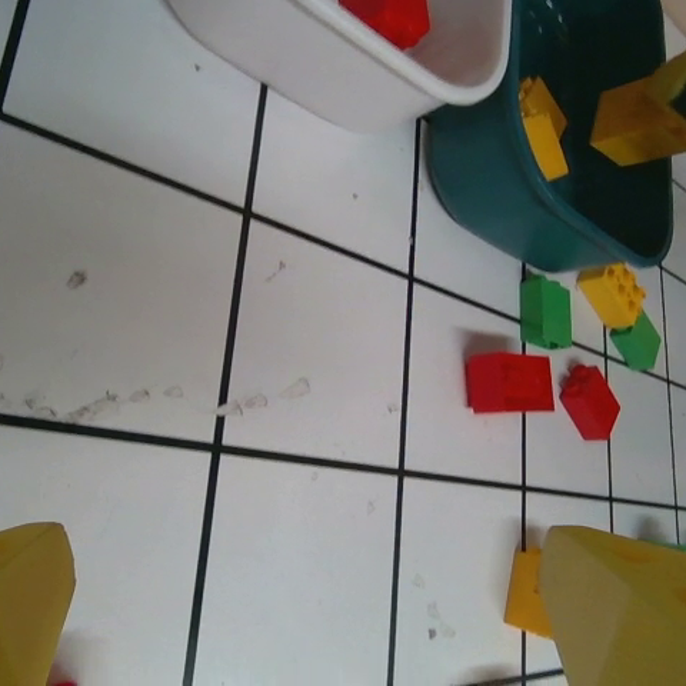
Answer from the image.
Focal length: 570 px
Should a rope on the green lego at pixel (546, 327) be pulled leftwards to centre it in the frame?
yes
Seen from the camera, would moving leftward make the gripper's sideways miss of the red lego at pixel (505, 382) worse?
yes
